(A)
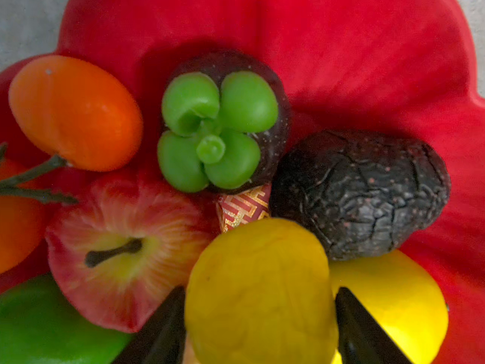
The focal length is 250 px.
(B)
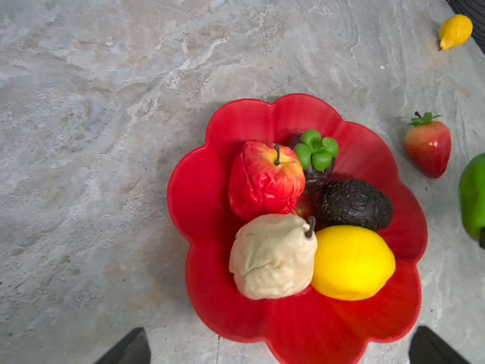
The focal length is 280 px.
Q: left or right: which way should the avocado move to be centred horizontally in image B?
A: left
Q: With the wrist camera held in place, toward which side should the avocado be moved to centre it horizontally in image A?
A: left
